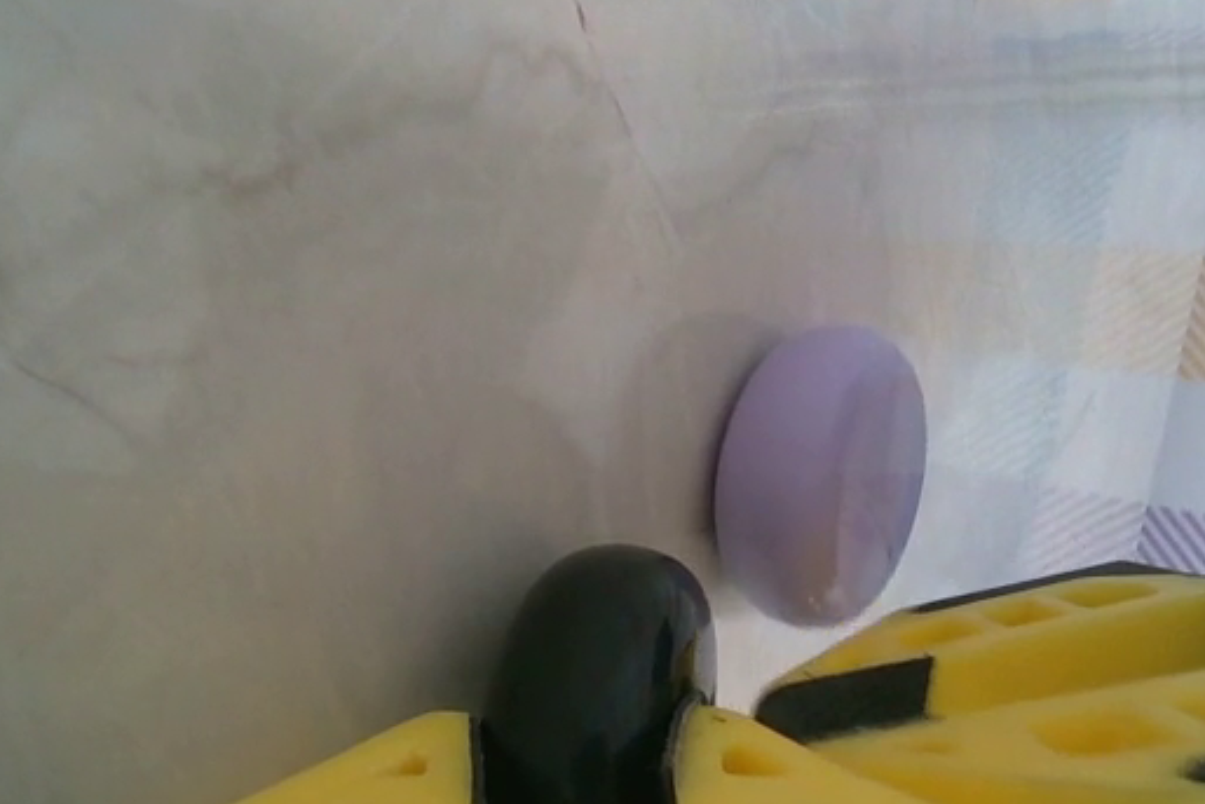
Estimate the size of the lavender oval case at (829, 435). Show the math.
Physical size ~ 4.7 cm
Endpoints: (783, 620), (856, 329)
Size in the image = sqrt((856 - 783)**2 + (620 - 329)**2) = 300 px
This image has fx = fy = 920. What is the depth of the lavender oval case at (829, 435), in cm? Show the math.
Depth = focal length * physical size / size in the image = 920 * 4.7 / 300 = 14.4 cm
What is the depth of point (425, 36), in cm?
8.9
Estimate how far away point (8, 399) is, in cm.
6.6
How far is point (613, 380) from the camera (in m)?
0.121
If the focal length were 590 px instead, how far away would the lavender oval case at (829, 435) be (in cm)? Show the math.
Depth = focal length * physical size / size in the image = 590 * 4.7 / 300 = 9.2 cm
